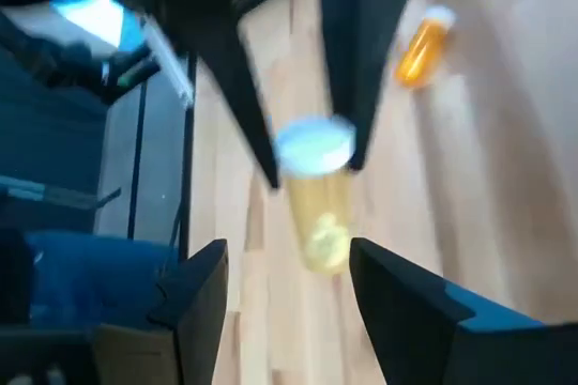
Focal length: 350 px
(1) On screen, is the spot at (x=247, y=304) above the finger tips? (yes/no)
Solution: no
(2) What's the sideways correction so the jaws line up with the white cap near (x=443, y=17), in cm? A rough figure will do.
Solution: right: 15
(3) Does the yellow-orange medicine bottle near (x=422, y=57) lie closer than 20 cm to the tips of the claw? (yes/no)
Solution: no
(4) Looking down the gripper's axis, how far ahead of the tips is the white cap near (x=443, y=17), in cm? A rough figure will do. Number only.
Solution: 25
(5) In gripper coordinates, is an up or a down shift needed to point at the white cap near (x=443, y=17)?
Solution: up
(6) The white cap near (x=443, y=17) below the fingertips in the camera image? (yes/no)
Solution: no
